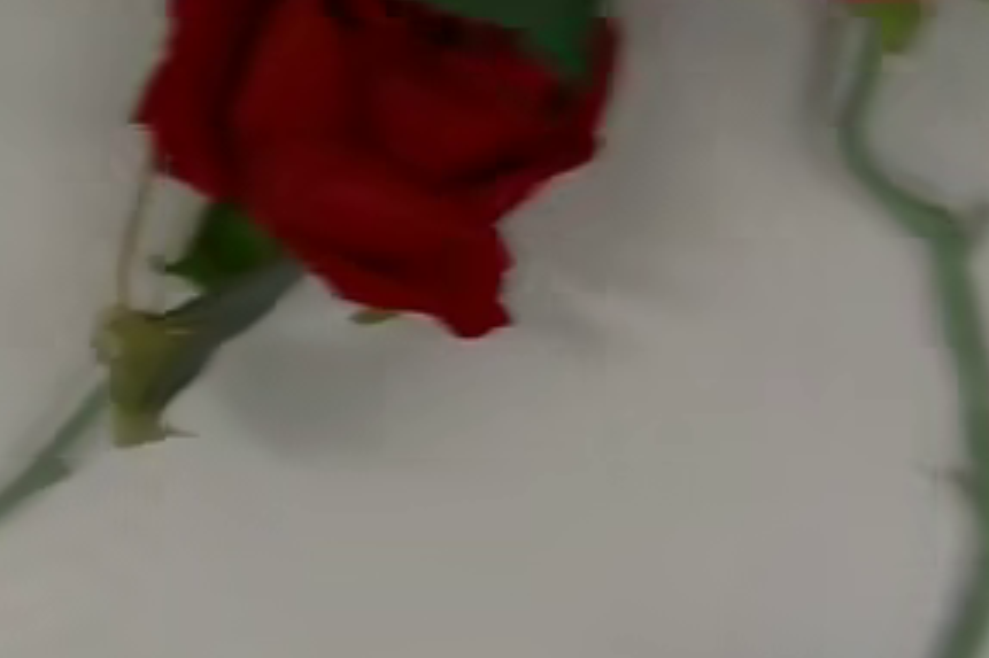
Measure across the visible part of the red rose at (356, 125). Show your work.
Actual size ≈ 7.1 cm
Edges: (160, 65), (542, 182)
Size in the image = √((542 - 160)² + (182 - 65)²) = 400 px
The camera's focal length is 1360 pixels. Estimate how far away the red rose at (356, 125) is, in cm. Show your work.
Depth = focal length × actual size / size in the image = 1360 × 7.1 / 400 = 24.1 cm
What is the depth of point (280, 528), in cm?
34.9
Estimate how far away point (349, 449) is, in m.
0.33
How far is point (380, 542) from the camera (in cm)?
33.9
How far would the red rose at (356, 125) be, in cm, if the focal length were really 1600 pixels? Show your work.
Depth = focal length × actual size / size in the image = 1600 × 7.1 / 400 = 28.4 cm
